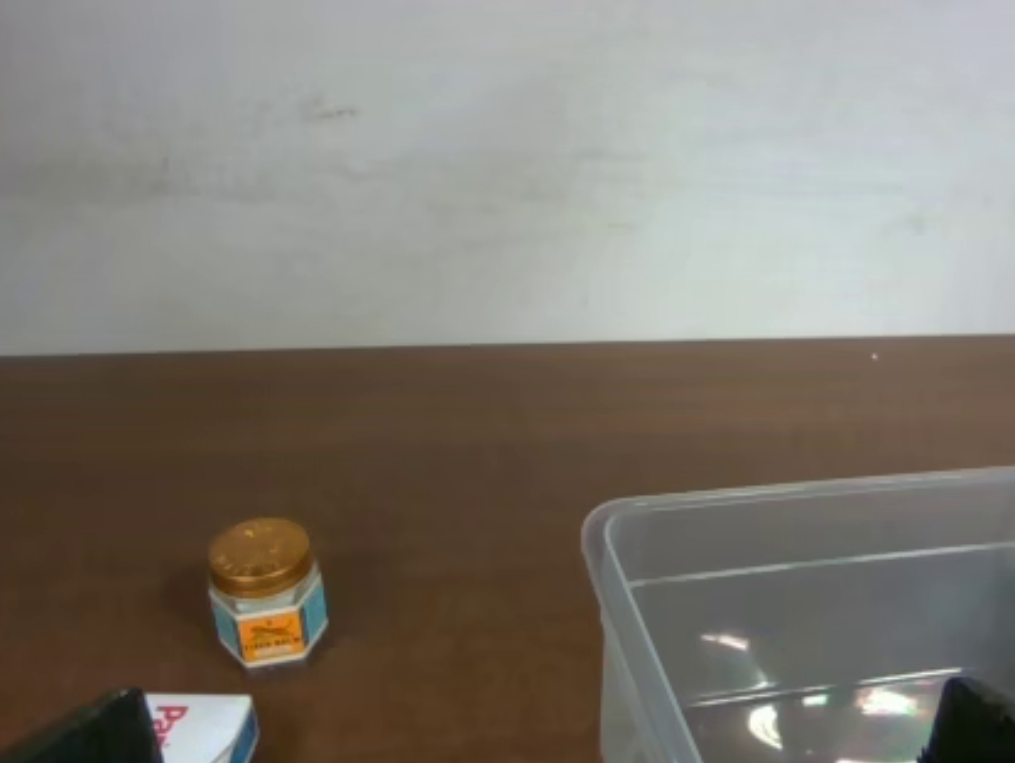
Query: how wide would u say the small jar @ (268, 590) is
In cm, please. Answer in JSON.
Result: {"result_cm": 4.2}
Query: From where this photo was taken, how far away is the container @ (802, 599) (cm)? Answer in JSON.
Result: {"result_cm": 29.6}
